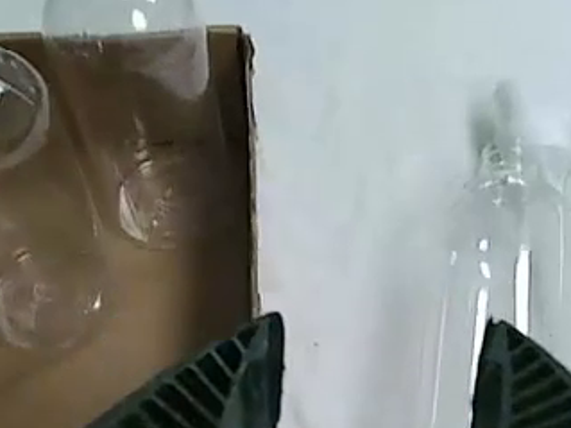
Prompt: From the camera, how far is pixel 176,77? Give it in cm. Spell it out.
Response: Twenty-three centimetres

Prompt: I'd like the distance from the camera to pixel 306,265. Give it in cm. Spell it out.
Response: Twenty-nine centimetres

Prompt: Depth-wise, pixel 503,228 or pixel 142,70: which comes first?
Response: Pixel 142,70

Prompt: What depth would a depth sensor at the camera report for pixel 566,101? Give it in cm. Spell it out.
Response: Thirty-three centimetres

